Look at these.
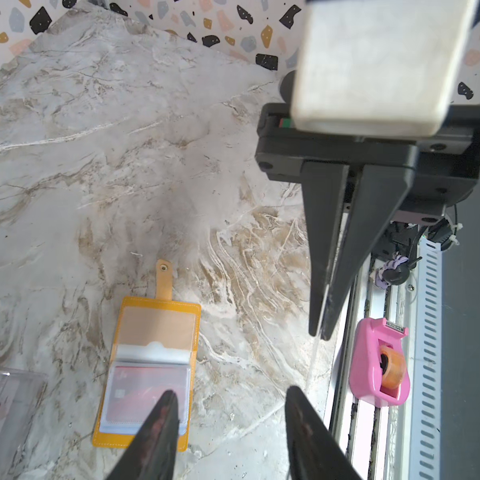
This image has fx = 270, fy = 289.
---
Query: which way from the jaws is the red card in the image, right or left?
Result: left
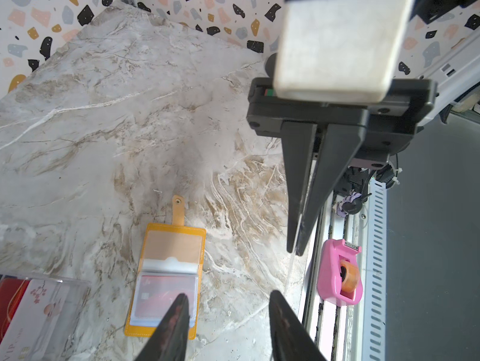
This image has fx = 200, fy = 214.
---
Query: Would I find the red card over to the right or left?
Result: left
